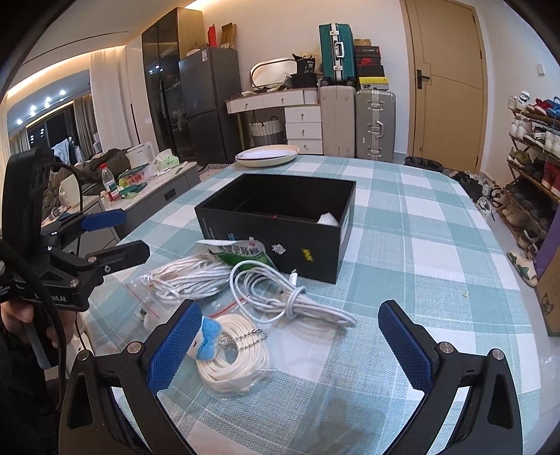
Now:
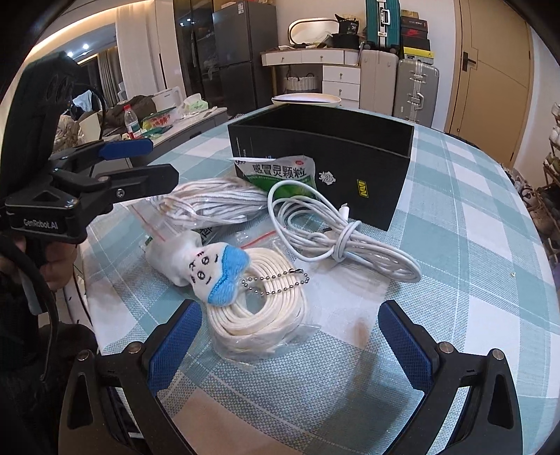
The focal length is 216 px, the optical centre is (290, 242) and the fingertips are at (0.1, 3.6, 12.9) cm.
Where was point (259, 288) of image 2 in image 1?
[233, 345]
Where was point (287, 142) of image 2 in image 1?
[243, 223]
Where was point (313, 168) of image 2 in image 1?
[263, 248]
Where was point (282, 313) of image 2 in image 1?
[250, 362]
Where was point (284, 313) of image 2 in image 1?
[251, 362]
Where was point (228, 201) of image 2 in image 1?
[201, 279]
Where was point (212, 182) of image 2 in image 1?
[187, 261]
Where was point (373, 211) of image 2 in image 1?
[321, 270]
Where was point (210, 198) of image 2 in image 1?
[187, 279]
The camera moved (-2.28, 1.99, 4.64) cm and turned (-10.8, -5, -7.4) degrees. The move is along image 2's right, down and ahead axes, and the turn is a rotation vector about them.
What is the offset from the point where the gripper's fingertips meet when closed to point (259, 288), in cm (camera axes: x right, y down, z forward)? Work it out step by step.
In image 1: (233, 345)
Lens distortion: too large to triangulate
Depth by eye ≈ 14.2 cm
Right of the camera = (x - centre x) * depth / focal length = (259 - 290) * 14.2 / 216 = -2.0 cm
Down from the camera = (y - centre y) * depth / focal length = (288 - 242) * 14.2 / 216 = 3.0 cm
From the fingertips = (right, down, depth) - fingertips = (-2.0, 3.0, 14.2) - (0.1, 3.6, 12.9) = (-2.1, -0.6, 1.3) cm
Between the fingers? maybe
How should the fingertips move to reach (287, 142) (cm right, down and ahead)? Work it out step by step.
In image 1: (243, 223)
Lens distortion: too large to triangulate
Depth by eye ≈ 17.7 cm
Right of the camera ≈ -0.3 cm
Down from the camera ≈ -8.9 cm
From the fingertips = (right, down, depth) - fingertips = (-0.3, -8.9, 17.7) - (0.1, 3.6, 12.9) = (-0.4, -12.5, 4.8) cm
Between the fingers? no
